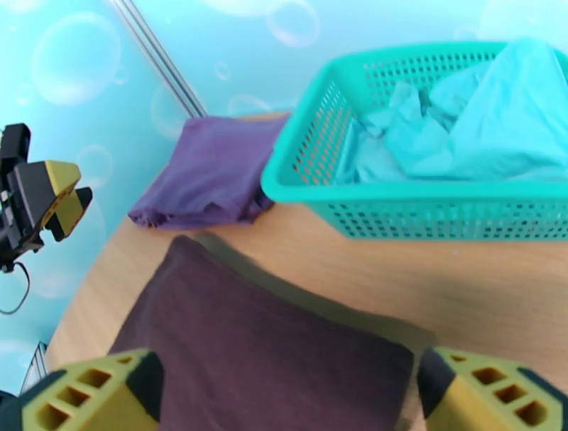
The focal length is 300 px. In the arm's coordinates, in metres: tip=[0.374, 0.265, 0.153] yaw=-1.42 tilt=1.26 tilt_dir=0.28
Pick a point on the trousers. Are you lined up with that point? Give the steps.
Trousers: at (263, 339)
Where the gripper would land if lowered vertically: (364, 406)
Gap right in the image: about -0.078 m
Gap up in the image: about 0.066 m
Image right, in the arm's axes = (cos(yaw), sin(yaw)) = (cos(-1.42), sin(-1.42)) = (0.150, -0.989)
Image up, in the arm's axes = (-sin(yaw), cos(yaw)) = (0.989, 0.150)
Move = gap right * image right + gap up * image up = -0.078 * (0.150, -0.989) + 0.066 * (0.989, 0.150) = (0.054, 0.087) m
Target = tip + move = (0.374, 0.265) + (0.054, 0.087) = (0.428, 0.352) m
Distance to move = sqrt(0.054^2 + 0.087^2) = 0.102 m
Lined up (within 0.02 m)? 0.102 >= 0.02, so no
